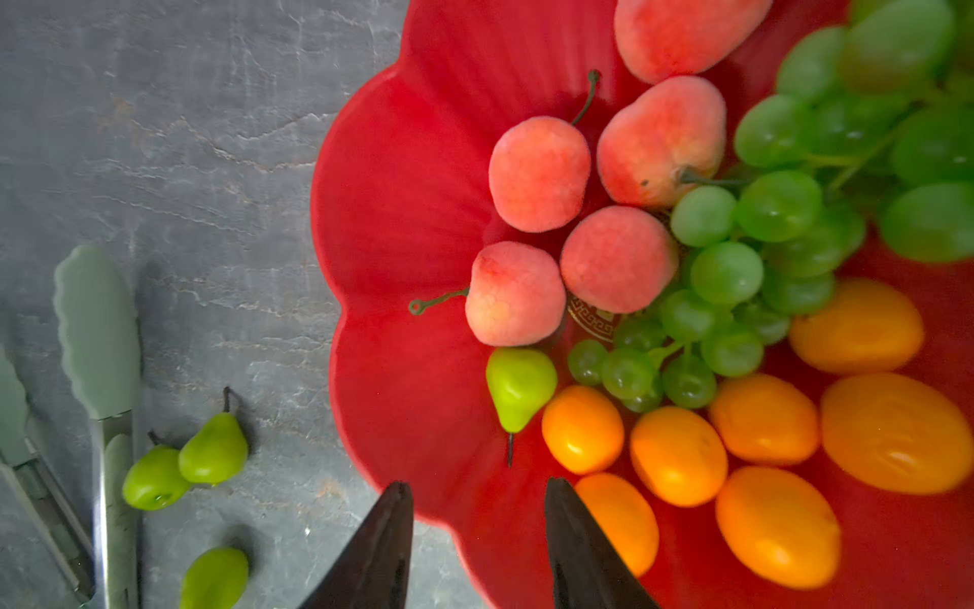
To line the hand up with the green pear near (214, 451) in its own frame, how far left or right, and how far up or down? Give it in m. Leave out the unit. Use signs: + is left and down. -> 0.143, 0.061
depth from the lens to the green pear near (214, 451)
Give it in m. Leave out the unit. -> 0.184
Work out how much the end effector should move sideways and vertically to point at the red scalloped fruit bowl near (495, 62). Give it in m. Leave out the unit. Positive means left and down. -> -0.006, -0.108
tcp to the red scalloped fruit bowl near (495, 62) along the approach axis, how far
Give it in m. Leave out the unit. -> 0.101
